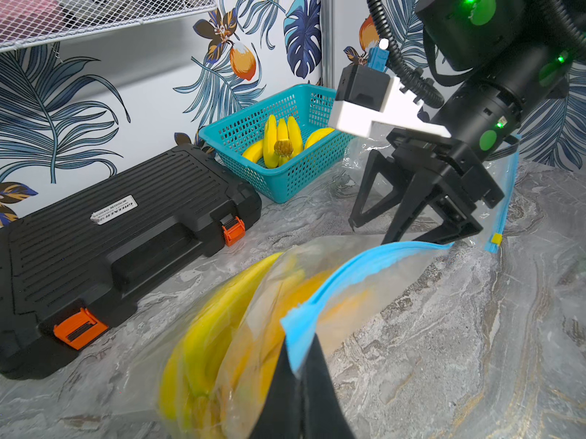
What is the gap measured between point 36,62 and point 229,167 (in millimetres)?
315

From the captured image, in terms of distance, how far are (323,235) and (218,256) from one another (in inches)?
7.38

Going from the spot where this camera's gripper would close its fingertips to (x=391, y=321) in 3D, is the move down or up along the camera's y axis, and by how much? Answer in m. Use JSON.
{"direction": "down", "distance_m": 0.081}

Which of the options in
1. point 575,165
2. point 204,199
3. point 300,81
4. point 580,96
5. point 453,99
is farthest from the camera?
point 300,81

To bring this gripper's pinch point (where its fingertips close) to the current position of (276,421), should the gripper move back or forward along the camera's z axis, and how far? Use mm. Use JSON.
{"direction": "back", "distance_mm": 37}

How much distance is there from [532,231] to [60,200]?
82.2 cm

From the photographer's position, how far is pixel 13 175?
0.42 m

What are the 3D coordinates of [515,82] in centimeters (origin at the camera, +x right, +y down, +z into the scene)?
(17.2, -9.9, 17.7)

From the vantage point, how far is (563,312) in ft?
1.02

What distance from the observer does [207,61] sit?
557mm

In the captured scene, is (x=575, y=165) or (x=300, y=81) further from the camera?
(x=300, y=81)

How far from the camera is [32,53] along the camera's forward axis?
0.37 meters

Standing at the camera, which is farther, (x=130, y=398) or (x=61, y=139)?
(x=61, y=139)

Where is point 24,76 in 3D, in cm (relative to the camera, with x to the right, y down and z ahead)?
(-40.0, -20.0, 37.5)

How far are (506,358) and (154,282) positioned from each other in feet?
1.52

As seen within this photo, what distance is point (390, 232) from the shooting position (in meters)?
0.21

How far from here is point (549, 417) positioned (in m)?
0.25

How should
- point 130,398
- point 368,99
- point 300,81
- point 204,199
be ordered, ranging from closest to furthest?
point 368,99, point 130,398, point 204,199, point 300,81

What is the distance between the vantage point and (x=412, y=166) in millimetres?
206

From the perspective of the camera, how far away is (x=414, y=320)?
1.069 feet

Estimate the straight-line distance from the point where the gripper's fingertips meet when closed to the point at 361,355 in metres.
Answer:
0.25

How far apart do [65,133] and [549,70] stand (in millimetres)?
645

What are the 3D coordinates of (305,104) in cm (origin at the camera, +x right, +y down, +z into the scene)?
(3.9, -32.6, 72.1)

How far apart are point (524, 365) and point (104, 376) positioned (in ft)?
1.65

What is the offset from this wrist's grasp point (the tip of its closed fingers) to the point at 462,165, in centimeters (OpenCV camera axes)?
(12.3, -8.4, 8.0)

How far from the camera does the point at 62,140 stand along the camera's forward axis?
0.44m

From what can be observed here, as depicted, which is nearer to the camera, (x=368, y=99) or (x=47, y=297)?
(x=368, y=99)
